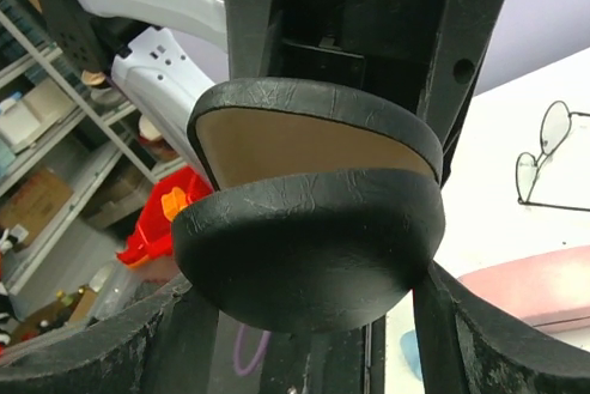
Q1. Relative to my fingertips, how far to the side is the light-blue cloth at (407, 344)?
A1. right: 2.9 inches

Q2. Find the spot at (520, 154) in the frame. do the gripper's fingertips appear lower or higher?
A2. lower

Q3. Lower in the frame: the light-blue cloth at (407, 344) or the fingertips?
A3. the light-blue cloth at (407, 344)

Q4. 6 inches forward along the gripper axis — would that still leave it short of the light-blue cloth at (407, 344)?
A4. no

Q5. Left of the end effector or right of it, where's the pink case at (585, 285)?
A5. right

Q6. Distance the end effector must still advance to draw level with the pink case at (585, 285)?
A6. about 3.9 inches

